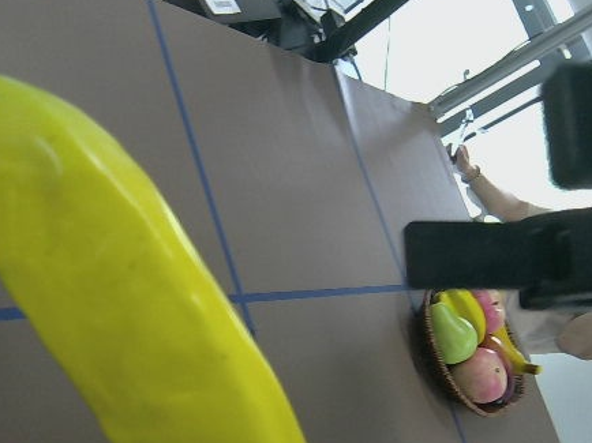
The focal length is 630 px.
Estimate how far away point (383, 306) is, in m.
0.929
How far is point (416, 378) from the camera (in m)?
0.925
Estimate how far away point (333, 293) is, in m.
0.845
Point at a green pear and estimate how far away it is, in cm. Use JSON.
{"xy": [454, 335], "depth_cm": 92.3}
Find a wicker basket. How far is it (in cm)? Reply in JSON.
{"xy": [437, 367], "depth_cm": 94.3}
